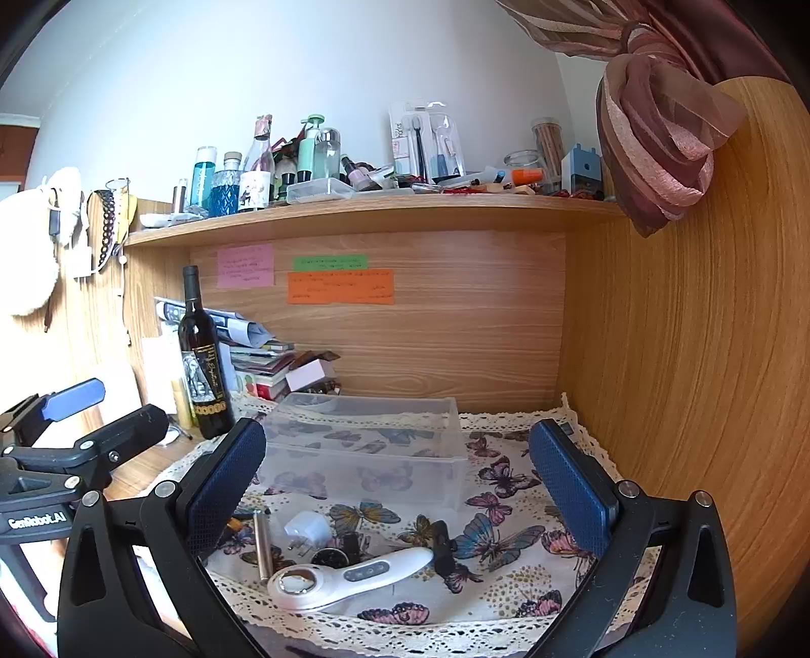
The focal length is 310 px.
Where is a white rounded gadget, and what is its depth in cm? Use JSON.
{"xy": [296, 588], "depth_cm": 17.3}
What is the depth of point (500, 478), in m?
0.365
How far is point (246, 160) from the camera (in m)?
0.372
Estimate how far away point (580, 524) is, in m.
0.062
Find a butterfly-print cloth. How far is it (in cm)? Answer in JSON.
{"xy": [519, 561], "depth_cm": 20.6}
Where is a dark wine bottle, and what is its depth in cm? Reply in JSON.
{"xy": [198, 332], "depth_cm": 41.4}
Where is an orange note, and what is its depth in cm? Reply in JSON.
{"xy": [347, 286], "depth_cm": 56.0}
